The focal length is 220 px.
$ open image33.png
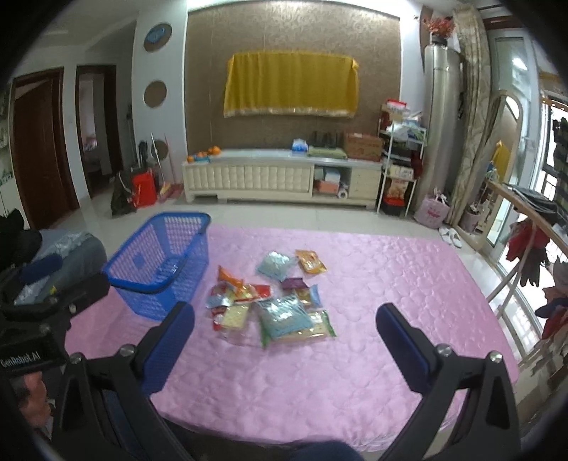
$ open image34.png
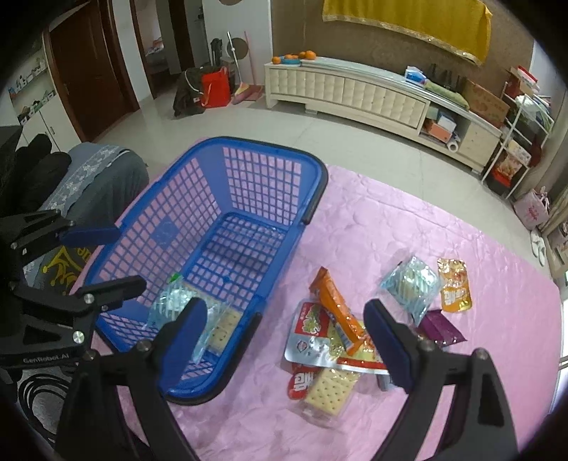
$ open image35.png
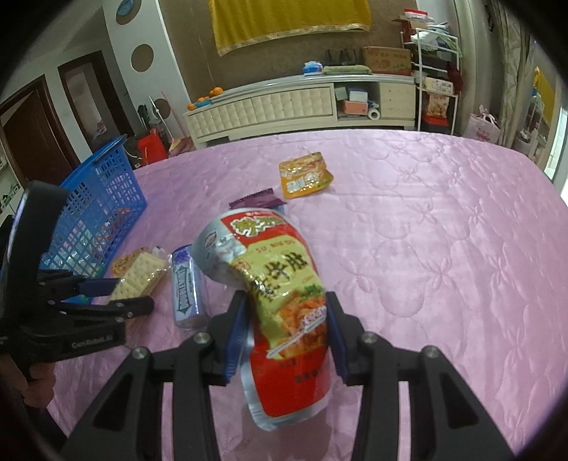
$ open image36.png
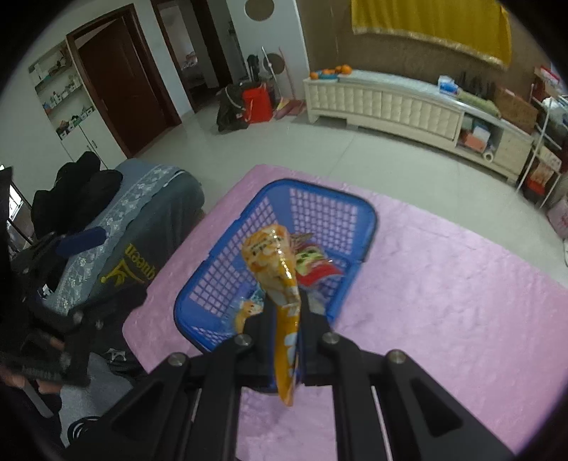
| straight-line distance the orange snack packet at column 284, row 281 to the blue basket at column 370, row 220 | 7.8 inches |
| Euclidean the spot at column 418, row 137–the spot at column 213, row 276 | 60.2 inches |
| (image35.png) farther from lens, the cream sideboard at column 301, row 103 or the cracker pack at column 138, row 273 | the cream sideboard |
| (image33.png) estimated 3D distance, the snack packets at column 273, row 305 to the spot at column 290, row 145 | 72.1 inches |
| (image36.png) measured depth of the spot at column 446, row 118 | 36.3 inches |
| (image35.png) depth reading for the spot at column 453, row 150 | 10.1 inches |
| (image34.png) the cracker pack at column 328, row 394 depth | 7.3 inches |
